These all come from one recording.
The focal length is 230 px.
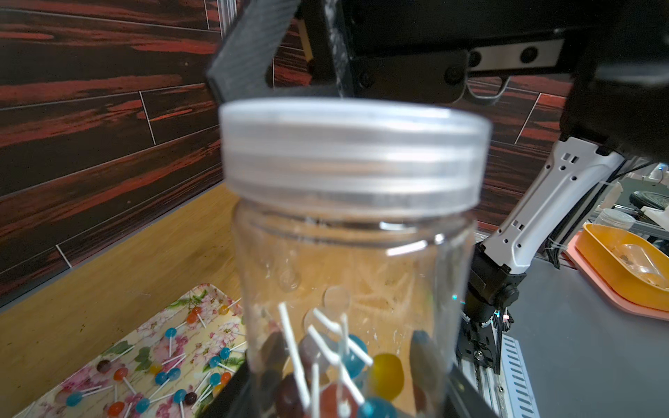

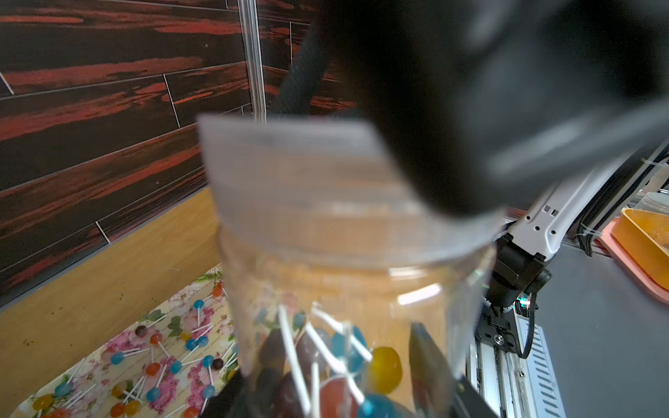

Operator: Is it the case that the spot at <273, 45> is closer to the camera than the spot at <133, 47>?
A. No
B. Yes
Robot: A. No
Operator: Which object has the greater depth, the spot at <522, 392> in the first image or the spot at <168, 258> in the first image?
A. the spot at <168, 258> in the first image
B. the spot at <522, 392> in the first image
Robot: A. the spot at <168, 258> in the first image
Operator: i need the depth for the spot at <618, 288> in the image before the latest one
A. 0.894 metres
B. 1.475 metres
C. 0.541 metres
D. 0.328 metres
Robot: C. 0.541 metres
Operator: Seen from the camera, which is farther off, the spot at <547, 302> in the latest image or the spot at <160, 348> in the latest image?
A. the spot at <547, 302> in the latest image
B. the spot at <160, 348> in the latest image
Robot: A. the spot at <547, 302> in the latest image
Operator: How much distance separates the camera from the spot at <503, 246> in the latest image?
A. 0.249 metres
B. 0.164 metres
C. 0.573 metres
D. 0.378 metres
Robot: D. 0.378 metres
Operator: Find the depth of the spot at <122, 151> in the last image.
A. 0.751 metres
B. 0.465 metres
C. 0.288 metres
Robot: B. 0.465 metres
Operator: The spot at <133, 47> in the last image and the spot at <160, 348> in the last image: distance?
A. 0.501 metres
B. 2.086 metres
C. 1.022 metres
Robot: A. 0.501 metres
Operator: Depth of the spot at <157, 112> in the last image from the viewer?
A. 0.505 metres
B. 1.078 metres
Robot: A. 0.505 metres
